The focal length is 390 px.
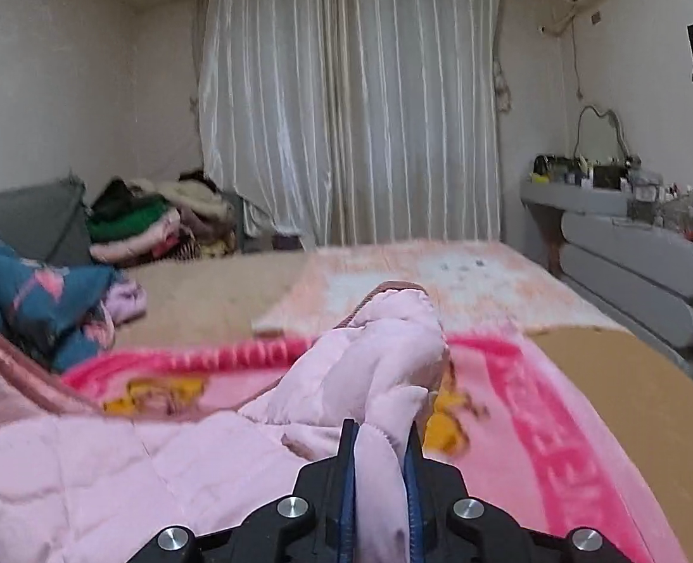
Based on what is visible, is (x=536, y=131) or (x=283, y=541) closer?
(x=283, y=541)

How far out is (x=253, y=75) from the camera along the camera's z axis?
97.95 inches

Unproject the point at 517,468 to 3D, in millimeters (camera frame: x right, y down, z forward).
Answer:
(180, 194, 345)

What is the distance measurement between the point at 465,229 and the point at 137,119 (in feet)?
9.027

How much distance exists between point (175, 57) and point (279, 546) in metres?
3.424

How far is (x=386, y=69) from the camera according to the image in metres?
2.425

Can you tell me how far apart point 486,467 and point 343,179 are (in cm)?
244.4

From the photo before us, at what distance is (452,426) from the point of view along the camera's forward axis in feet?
1.436

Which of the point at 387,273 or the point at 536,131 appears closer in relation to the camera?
the point at 387,273

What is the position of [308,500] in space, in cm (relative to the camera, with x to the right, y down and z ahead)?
(-0.9, 4.6, 7.3)

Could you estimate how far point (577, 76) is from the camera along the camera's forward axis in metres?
2.181

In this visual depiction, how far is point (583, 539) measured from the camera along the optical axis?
51 millimetres

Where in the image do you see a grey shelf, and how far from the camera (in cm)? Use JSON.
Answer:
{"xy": [624, 249], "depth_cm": 141.0}

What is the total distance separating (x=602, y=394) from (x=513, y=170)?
8.291 feet

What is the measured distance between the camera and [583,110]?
2197 millimetres

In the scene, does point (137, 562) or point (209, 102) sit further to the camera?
point (209, 102)

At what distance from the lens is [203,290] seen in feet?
4.169

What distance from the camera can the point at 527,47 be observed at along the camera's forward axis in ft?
7.609
